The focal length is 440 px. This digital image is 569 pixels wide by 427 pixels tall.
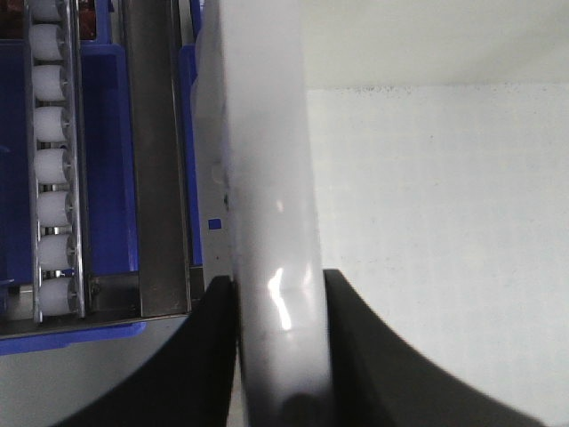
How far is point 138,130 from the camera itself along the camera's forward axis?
0.348 m

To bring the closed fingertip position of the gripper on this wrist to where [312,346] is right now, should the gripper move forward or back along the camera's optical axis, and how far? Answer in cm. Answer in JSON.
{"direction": "back", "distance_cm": 2.7}

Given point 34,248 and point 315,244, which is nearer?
point 315,244

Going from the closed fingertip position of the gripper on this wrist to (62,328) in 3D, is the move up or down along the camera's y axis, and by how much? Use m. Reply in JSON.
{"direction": "down", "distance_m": 0.071}

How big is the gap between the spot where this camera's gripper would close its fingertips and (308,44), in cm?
18.0

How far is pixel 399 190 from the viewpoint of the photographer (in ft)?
1.010

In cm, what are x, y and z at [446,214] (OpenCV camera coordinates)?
(12.3, 1.6, 31.8)

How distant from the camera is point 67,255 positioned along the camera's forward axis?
1.165 ft

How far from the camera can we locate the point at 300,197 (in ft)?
0.316

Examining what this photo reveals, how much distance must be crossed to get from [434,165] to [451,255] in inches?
2.61

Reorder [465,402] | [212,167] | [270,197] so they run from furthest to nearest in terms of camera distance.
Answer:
[212,167]
[270,197]
[465,402]

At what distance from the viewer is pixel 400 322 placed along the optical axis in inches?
11.12

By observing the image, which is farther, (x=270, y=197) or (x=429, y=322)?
(x=429, y=322)

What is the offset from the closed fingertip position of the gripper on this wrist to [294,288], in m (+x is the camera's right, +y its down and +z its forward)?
(0.004, -0.010, -0.026)

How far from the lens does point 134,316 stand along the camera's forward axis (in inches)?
13.36

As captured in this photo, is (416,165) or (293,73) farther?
(416,165)

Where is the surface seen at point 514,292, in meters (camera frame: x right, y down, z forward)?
(0.178, 0.074, 0.332)

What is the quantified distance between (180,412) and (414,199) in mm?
272

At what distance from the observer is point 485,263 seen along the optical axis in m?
0.324

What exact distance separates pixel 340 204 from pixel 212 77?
18.8 centimetres

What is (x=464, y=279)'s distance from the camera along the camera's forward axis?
32.2cm

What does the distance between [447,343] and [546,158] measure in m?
0.165

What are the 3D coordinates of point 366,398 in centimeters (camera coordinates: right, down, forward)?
(1.5, 3.3, 7.2)

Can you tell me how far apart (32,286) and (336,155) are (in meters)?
0.274

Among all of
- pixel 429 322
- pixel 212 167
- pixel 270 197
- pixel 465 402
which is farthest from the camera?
pixel 429 322

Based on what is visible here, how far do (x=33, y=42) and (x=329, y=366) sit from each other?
1.257 feet

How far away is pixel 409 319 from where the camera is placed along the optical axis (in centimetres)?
30.2
